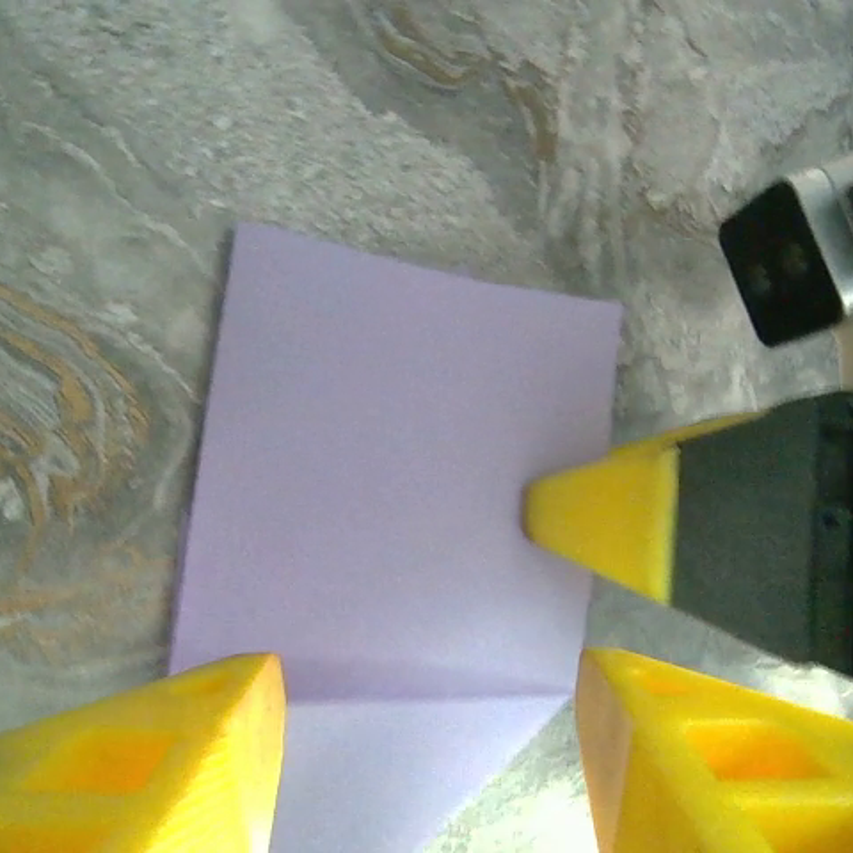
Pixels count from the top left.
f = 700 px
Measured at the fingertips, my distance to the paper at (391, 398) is 9.5 cm.
